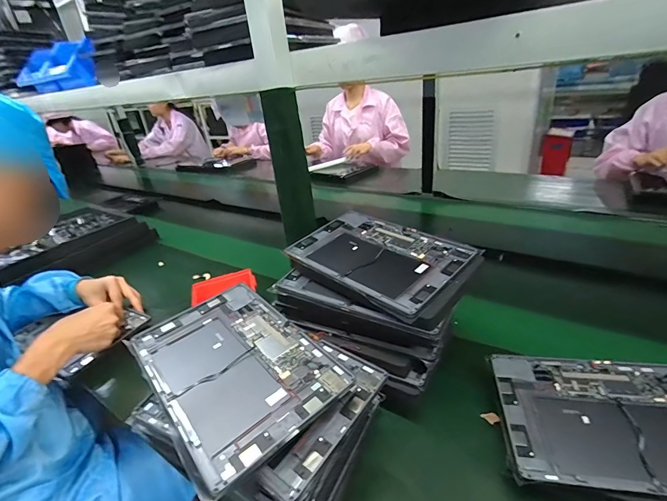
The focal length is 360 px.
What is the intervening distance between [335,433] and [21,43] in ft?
5.181

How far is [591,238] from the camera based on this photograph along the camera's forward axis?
0.853 meters

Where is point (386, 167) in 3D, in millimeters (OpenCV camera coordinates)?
(244, -387, 1648)

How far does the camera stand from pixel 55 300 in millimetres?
742

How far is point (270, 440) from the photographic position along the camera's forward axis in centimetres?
33.6

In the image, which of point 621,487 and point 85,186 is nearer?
point 621,487

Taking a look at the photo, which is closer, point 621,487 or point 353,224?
point 621,487

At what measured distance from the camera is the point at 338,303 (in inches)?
19.77

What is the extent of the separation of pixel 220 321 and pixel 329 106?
4.860 ft

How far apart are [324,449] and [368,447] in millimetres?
134

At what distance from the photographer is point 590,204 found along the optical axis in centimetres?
94.7

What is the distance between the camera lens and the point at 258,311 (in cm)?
49.5

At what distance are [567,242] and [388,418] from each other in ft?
2.373

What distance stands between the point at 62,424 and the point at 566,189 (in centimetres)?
133.8

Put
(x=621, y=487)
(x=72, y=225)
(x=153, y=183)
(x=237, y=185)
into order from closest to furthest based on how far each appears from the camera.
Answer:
(x=621, y=487), (x=72, y=225), (x=237, y=185), (x=153, y=183)

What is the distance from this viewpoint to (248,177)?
73.76 inches

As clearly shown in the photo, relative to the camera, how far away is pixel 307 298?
20.68 inches

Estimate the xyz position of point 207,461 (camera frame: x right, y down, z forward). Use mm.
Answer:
(-114, 192, 323)

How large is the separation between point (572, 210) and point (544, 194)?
10.4 cm

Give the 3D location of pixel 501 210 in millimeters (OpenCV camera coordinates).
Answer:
(473, -113, 1003)

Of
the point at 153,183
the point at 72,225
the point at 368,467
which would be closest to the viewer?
the point at 368,467

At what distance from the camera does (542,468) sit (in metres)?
0.367

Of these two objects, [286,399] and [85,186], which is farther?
[85,186]
